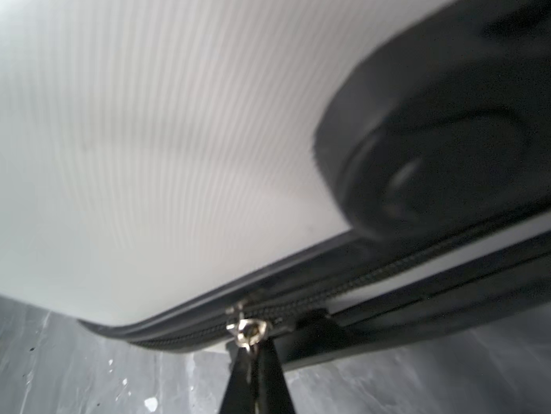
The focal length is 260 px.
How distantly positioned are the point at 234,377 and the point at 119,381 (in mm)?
217

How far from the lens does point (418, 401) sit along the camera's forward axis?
0.495 ft

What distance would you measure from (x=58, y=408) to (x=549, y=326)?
0.369 m

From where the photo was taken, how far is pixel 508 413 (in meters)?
0.138

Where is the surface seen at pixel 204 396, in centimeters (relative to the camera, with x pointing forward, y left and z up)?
(19.1, 5.2, -12.8)

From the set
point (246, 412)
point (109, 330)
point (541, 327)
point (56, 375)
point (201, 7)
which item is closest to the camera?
point (201, 7)

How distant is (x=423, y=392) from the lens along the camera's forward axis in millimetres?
152

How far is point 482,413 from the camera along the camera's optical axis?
14.1 cm

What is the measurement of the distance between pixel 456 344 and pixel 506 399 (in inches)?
1.05

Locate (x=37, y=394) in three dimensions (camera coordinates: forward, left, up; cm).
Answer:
(24.9, 23.7, -17.4)

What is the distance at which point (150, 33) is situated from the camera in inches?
1.41

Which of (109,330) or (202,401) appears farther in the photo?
(202,401)

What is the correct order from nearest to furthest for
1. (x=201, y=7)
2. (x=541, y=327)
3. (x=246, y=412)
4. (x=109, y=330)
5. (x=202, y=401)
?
(x=201, y=7)
(x=246, y=412)
(x=109, y=330)
(x=541, y=327)
(x=202, y=401)

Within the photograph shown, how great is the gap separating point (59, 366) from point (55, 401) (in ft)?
0.100

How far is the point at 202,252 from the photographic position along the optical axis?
6.3cm

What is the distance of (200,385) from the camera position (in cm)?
19.6

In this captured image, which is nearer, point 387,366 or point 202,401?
point 387,366

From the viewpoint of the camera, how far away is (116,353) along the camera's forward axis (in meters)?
0.236

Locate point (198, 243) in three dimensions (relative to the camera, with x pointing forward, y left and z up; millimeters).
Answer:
(60, 18, -8)

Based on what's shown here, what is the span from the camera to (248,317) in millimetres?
82

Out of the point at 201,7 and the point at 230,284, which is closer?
the point at 201,7

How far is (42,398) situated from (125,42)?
1.159 feet

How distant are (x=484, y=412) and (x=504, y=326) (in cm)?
4.2
